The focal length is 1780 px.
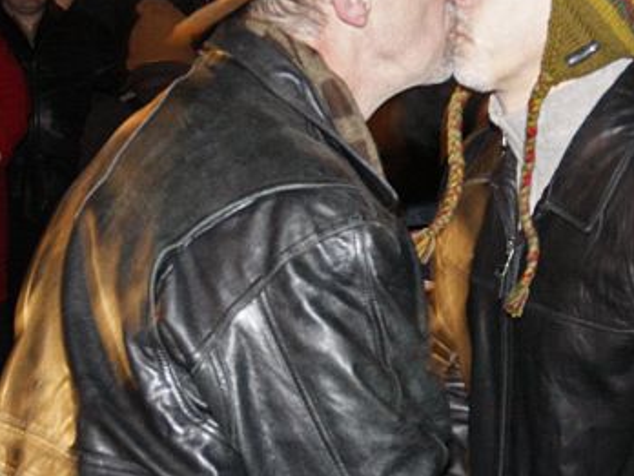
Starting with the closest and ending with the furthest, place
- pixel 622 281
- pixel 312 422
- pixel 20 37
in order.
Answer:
pixel 312 422
pixel 622 281
pixel 20 37

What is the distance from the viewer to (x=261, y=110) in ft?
7.63

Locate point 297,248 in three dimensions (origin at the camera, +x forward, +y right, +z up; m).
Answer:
(2.19, -0.02, -0.01)

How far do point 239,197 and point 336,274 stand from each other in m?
0.15

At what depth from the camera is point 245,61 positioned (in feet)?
7.83

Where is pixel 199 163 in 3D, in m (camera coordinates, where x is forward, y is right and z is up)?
(2.28, -0.15, 0.09)

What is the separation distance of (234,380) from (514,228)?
2.65ft

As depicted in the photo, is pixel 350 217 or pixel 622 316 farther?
pixel 622 316

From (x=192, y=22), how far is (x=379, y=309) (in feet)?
1.75

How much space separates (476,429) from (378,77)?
0.72m

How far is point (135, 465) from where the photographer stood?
230 cm

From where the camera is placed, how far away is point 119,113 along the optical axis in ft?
26.5

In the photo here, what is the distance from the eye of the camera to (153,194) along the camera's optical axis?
229 centimetres

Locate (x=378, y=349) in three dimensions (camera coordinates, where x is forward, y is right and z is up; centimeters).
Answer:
(222, 8, -14)

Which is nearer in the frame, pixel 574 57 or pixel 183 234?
pixel 183 234

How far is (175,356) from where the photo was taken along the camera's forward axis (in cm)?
224

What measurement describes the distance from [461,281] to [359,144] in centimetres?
66

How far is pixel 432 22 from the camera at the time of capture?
2.59 metres

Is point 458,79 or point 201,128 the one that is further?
point 458,79

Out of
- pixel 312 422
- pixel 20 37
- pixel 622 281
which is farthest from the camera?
pixel 20 37

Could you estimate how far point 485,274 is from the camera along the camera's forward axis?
293 centimetres

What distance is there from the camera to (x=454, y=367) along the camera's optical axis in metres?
3.07

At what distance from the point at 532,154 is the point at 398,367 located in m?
0.66
